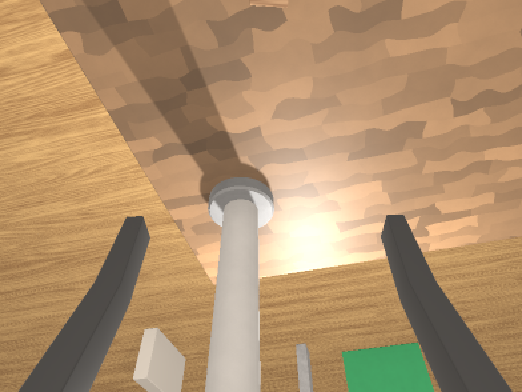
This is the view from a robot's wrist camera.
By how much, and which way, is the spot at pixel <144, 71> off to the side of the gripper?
Something like 12.9 cm to the left.
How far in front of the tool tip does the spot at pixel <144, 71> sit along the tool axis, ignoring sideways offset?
26.9 cm ahead.
